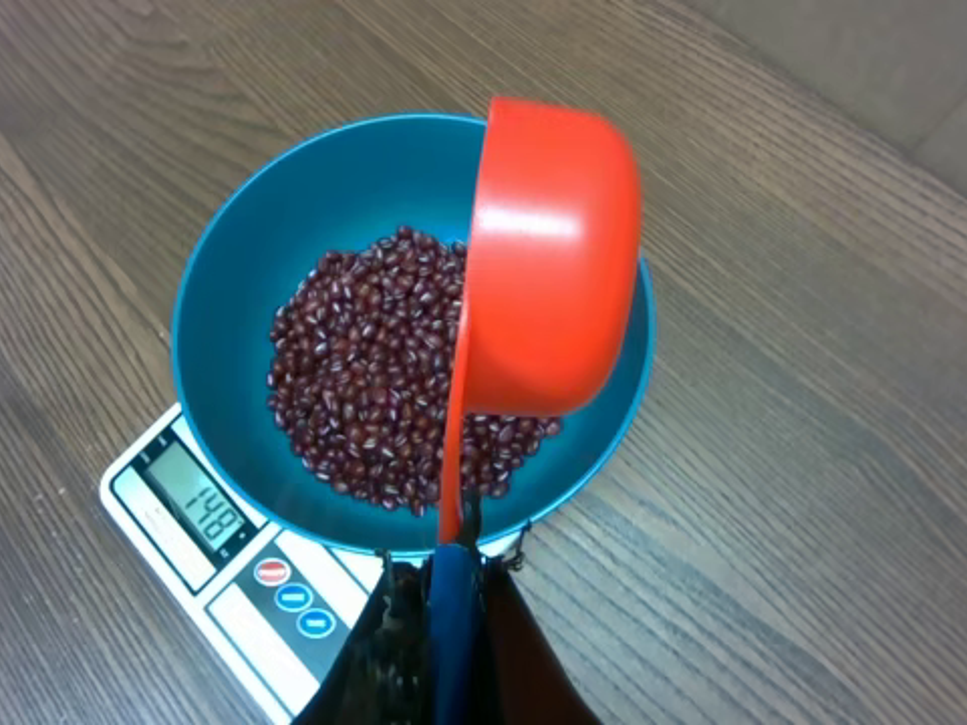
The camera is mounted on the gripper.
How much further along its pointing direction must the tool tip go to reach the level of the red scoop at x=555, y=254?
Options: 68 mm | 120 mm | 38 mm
38 mm
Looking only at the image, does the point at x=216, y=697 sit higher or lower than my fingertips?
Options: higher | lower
lower
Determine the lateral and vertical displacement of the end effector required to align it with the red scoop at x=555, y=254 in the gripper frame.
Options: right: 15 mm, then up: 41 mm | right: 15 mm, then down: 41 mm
right: 15 mm, then up: 41 mm
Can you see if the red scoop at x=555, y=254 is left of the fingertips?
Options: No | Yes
No
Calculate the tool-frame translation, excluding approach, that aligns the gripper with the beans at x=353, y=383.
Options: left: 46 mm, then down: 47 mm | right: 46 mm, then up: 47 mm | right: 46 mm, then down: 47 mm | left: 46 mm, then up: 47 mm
left: 46 mm, then down: 47 mm
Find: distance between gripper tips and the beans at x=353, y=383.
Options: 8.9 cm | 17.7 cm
17.7 cm
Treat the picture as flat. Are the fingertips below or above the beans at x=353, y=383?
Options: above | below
below
